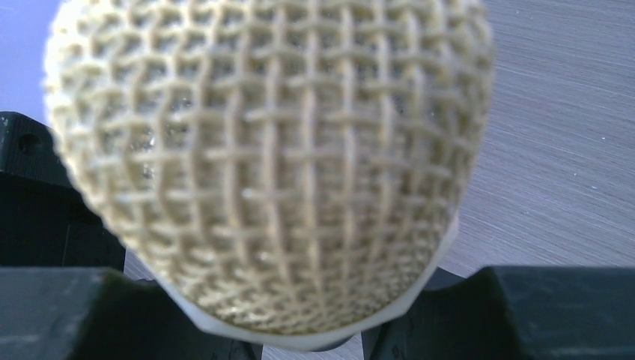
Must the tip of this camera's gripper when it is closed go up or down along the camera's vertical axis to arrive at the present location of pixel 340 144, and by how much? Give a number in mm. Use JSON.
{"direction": "up", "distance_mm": 22}

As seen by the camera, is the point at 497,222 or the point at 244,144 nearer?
the point at 244,144

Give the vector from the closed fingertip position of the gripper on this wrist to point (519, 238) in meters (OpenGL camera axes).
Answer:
(0.215, -0.044, -0.191)

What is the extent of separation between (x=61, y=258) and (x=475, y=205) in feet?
1.196

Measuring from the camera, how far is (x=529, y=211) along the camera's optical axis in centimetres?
34.9

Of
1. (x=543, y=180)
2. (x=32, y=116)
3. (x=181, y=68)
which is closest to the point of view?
(x=181, y=68)

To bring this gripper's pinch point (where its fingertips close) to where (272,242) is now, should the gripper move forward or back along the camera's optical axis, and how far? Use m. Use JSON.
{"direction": "back", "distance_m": 0.102}

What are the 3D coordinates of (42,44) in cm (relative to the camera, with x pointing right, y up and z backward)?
(-43.5, 21.4, -50.4)

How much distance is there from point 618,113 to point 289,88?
1.577 feet

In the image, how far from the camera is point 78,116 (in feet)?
0.150

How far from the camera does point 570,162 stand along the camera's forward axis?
360mm

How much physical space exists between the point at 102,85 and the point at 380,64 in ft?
0.133

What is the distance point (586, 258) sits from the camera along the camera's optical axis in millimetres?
321

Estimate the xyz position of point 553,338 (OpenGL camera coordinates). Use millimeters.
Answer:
(22, -15, -30)

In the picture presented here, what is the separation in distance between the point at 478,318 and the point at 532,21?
1.803 ft

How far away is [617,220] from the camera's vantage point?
1.077 ft

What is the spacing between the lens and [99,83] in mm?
46

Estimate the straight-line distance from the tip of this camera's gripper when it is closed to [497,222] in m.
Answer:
0.283

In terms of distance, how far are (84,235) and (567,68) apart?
52.3 cm

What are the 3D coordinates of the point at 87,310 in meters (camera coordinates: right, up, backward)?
(-0.023, -0.013, -0.031)

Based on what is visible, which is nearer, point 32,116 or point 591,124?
point 591,124

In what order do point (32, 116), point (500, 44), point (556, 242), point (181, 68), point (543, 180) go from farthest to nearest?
point (32, 116)
point (500, 44)
point (543, 180)
point (556, 242)
point (181, 68)

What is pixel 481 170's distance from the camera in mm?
378

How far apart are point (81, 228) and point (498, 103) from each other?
441 mm

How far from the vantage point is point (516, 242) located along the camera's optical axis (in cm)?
33.9

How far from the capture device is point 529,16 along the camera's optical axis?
447 mm

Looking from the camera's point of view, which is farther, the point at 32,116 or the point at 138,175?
the point at 32,116
